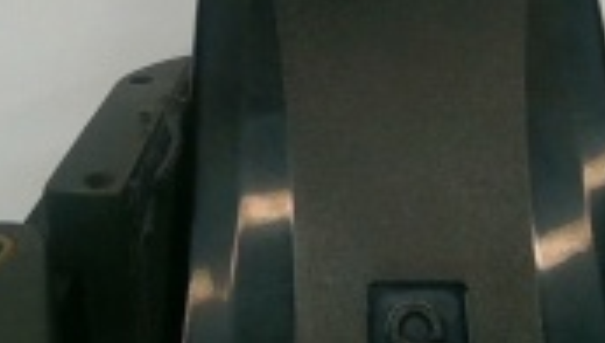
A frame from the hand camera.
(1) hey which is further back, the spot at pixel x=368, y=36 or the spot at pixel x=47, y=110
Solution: The spot at pixel x=47, y=110 is more distant.
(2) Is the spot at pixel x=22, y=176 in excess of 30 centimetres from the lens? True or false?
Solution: false
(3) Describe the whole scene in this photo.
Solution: A close, slightly blurry view shows a dark object with a wide matte grey-brown strip between glossy dark sides that catch warm highlights. To its left is a dark, angular part, and the background behind it is plain and pale.
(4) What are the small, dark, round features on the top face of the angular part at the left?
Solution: Small holes, like screw holes
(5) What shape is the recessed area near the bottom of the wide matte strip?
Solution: Roughly square
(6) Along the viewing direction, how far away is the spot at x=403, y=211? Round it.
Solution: Approximately 8 centimetres.
